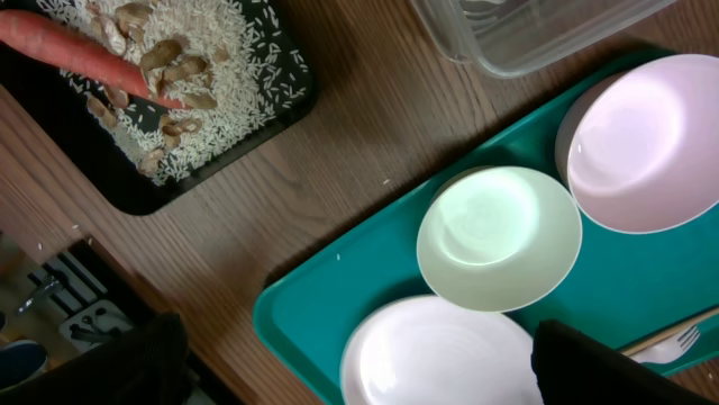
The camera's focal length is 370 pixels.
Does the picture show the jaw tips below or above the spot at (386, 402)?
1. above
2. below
1
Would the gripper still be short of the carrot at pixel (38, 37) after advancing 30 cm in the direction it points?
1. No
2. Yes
1
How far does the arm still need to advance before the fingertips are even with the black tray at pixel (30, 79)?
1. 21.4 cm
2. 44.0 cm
1
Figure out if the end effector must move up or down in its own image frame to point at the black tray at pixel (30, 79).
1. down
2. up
2
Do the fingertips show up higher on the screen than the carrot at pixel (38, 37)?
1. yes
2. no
2
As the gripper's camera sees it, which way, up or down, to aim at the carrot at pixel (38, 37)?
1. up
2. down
1
